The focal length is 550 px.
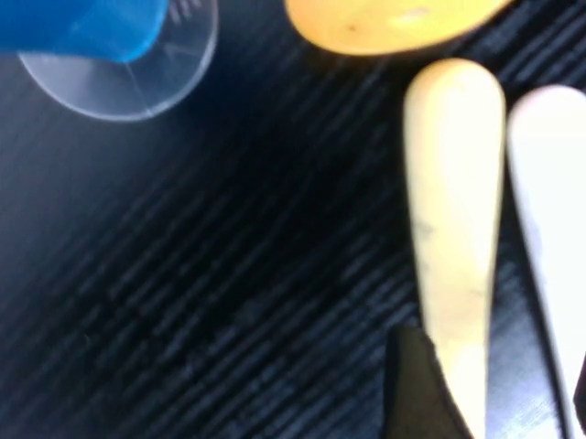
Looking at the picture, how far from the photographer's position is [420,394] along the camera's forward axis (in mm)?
84

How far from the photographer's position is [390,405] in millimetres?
82

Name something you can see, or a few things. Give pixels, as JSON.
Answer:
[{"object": "yellow knife", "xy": [455, 228]}]

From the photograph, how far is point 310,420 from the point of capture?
0.494ft
